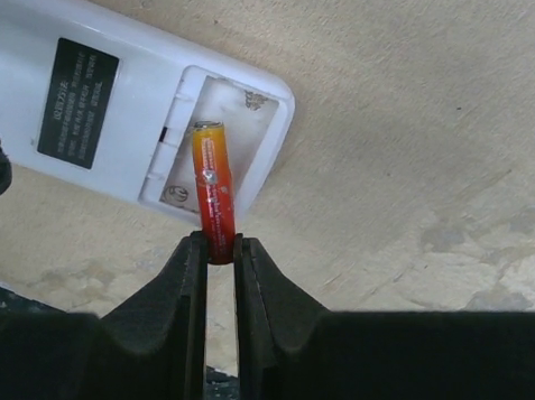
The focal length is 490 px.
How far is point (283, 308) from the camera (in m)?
0.09
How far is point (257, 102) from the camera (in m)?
0.14
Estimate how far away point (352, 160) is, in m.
0.17
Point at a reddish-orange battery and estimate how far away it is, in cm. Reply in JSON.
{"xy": [211, 165], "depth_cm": 14.1}
